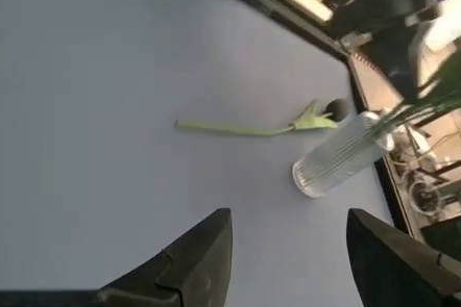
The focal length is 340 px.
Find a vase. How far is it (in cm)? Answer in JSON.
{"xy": [350, 150], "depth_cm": 36.8}
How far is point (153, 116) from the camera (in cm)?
31.7
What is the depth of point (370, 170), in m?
0.570
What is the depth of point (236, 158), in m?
0.367
